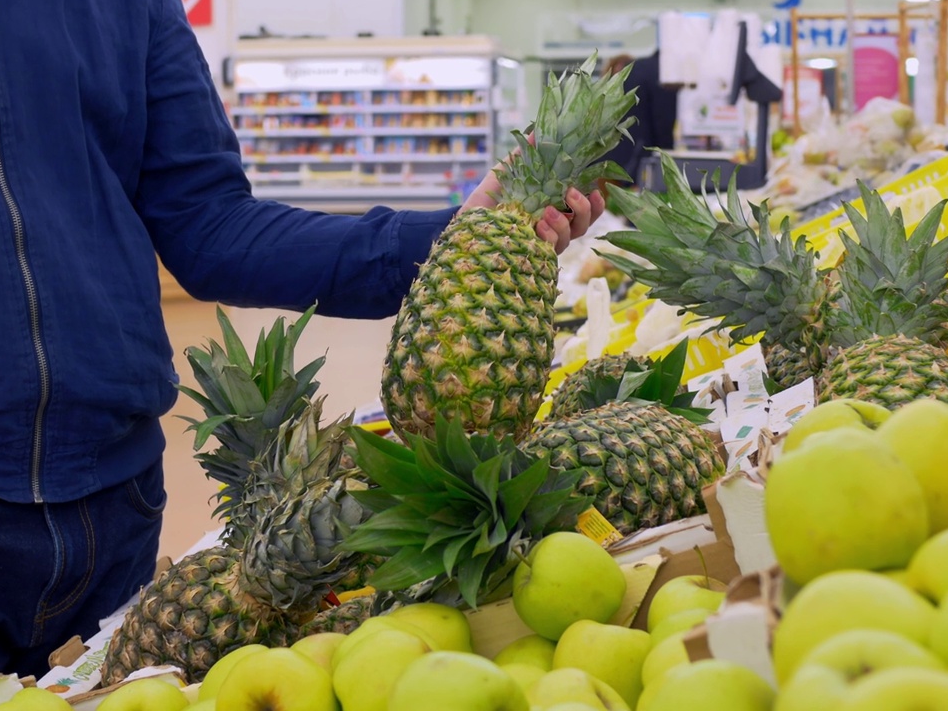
Question: What is the distance between the pineapple at (500,276) and the surface at (32,288), measured point to point, in centimeters? Answer in a sentence.
Answer: The surface at (32,288) lies at a distance from the pineapple at (500,276) of about 35.7 cm.

Question: Depth estimate for the pineapple at (500,276), please. Use centimeters. Answer in a sentence.
Answer: The pineapple at (500,276) lies at roughly 120.0 cm from the camera.

Question: How far away does the pineapple crown leaves at (457,507) sit from the point where this was shot, in centimeters? Answer in a sentence.
Answer: Along the camera's viewing axis, the pineapple crown leaves at (457,507) is 111.5 cm out.

Question: Looking at this photo, what's the depth of the surface at (14,464), in centimeters? Answer in a sentence.
Answer: The distance between the lens and the surface at (14,464) is 126.3 cm.

